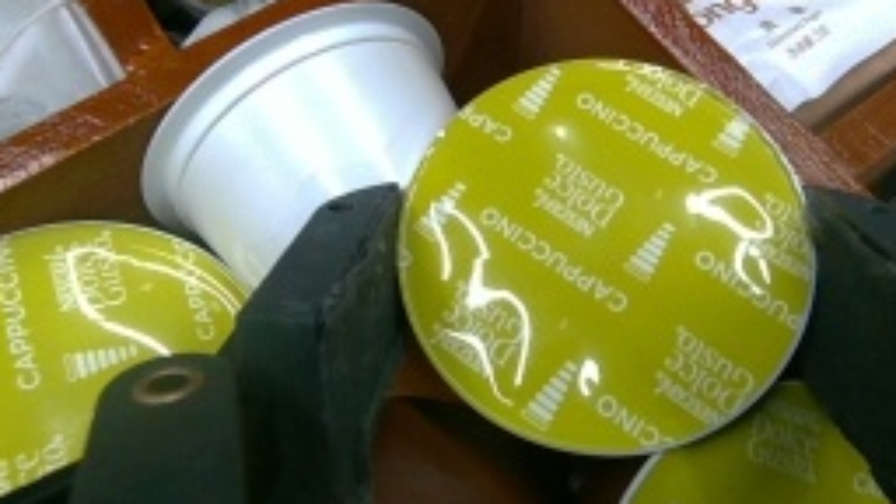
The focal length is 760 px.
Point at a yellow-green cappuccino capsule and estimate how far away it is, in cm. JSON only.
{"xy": [561, 204], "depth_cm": 9.9}
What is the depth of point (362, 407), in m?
0.073
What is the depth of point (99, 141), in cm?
10.1
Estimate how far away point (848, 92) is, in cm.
12.7
